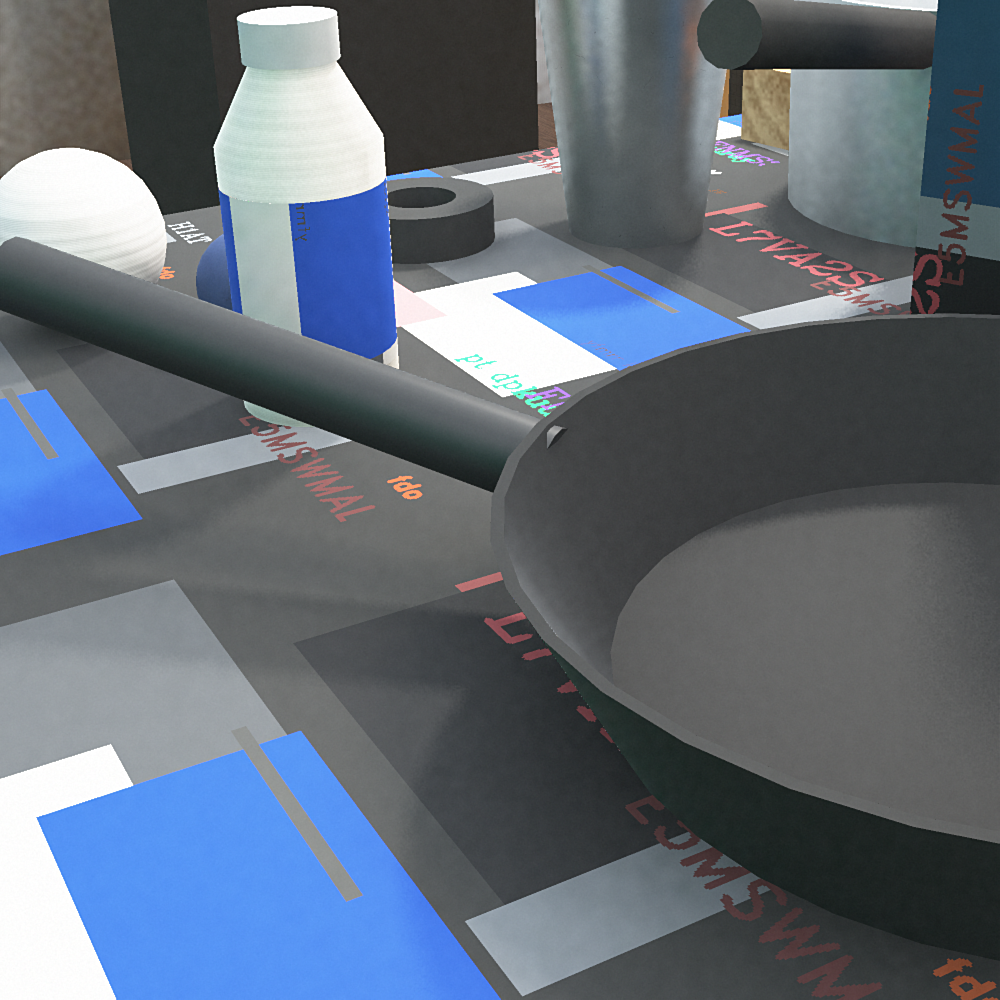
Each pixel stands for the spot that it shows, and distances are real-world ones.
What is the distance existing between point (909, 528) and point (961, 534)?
0.044ft

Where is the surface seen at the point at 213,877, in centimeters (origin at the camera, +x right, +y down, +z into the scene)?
(-5.7, 7.5, 31.0)

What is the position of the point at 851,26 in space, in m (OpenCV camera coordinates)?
(0.118, -0.158, 0.522)

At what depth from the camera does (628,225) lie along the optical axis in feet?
2.13

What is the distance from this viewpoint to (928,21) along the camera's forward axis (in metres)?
0.59

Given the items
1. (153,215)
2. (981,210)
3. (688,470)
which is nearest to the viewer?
(688,470)

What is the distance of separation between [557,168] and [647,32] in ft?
0.56

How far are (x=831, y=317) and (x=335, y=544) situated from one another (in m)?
0.23

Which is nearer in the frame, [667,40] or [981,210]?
[981,210]

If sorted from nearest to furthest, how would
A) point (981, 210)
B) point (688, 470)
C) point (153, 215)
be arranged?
point (688, 470) < point (981, 210) < point (153, 215)

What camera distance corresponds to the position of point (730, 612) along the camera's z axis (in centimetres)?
38.6

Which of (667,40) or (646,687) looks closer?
(646,687)

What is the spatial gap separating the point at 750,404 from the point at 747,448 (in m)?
0.01

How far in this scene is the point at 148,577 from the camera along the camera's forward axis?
41.9 cm

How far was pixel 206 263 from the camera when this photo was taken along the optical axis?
21.97 inches

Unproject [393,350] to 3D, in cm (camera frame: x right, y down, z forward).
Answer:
(-3.5, -4.9, 51.2)

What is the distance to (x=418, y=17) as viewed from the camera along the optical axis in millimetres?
2057

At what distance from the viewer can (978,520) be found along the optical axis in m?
0.42

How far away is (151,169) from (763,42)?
199.0 centimetres

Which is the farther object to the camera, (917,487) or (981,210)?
(981,210)

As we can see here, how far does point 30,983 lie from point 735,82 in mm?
2163

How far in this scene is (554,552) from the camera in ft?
1.20

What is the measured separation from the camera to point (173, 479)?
473mm
